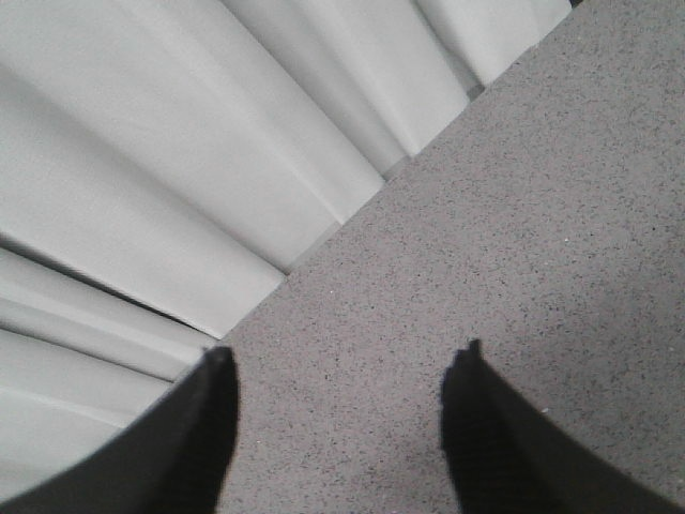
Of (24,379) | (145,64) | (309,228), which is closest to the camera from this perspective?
(145,64)

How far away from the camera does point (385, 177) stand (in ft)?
1.981

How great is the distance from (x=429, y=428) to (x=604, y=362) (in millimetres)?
147

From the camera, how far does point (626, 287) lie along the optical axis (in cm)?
42.3

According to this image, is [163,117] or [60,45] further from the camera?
[163,117]

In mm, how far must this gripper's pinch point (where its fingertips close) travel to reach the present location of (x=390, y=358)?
386

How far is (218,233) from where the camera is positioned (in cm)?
53.5

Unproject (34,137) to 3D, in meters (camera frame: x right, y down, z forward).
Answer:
(-0.227, -0.072, 0.392)

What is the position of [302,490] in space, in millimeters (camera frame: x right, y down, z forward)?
(-36, 225, 468)

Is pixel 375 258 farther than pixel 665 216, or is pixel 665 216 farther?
pixel 375 258

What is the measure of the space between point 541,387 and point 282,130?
0.304m

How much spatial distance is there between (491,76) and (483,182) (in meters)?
0.140

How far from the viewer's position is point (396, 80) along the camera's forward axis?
1.692 feet

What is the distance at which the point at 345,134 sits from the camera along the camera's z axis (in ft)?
1.767

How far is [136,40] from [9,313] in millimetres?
261

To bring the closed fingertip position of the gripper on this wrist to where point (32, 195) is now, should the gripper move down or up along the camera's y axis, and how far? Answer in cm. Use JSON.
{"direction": "up", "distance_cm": 6.4}

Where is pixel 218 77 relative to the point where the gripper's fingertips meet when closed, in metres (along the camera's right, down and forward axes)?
(-0.097, -0.157, 0.298)

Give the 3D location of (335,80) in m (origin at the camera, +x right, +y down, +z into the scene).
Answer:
(-0.007, -0.150, 0.510)

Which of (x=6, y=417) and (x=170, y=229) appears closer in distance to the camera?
(x=170, y=229)

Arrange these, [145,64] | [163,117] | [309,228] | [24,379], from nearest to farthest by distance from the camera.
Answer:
[145,64], [163,117], [24,379], [309,228]

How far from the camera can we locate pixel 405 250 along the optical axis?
54.2 cm

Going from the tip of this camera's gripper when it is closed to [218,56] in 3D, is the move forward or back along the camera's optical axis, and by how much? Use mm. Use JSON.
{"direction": "forward", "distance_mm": 288}

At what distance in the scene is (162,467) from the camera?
6.9 centimetres

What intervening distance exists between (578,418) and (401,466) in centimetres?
14.4

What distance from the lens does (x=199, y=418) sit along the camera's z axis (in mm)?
84

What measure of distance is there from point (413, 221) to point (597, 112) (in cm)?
20.4

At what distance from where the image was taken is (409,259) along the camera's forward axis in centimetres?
53.4
